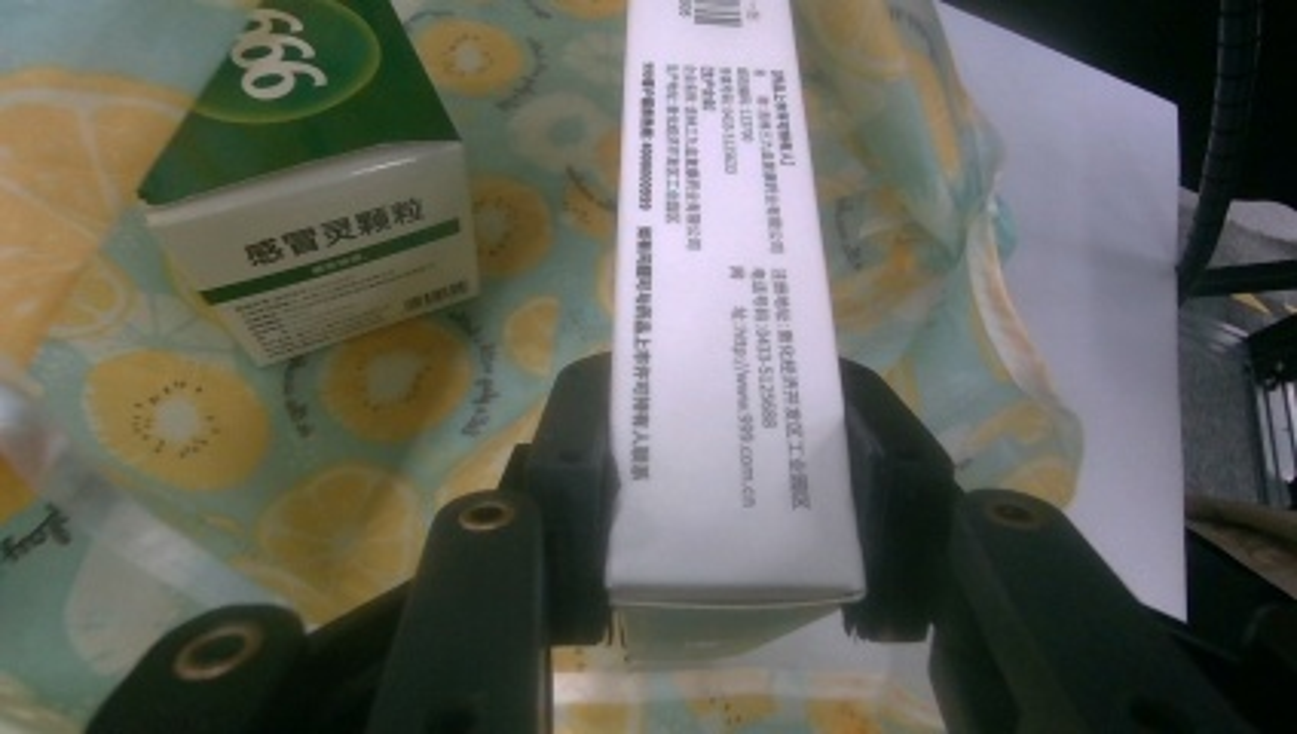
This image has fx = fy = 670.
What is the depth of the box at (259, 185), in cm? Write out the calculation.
Physical size ≈ 7.4 cm
Opposite edges: (148, 223), (449, 123)
Size in pixels = √((449 − 148)² + (223 − 123)²) = 317 px
Distance from the camera = focal length × physical size ÷ size in pixels = 670 × 7.4 ÷ 317 = 15.6 cm
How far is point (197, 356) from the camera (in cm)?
20.9
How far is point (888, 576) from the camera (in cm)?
7.0
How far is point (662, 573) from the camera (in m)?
0.065
